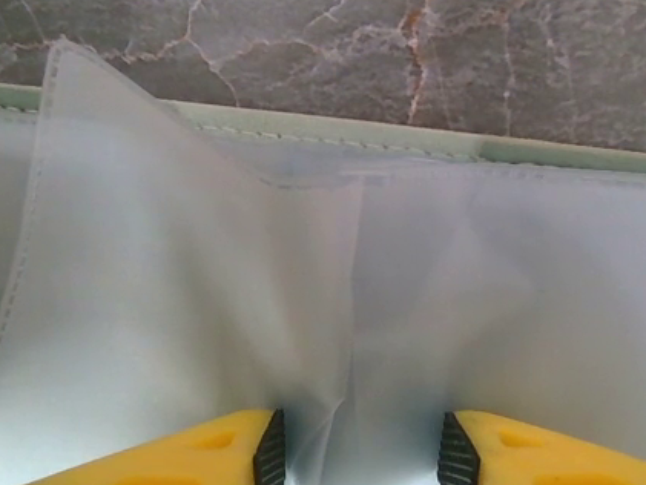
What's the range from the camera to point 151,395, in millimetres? 99 millimetres.
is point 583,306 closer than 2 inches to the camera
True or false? False.
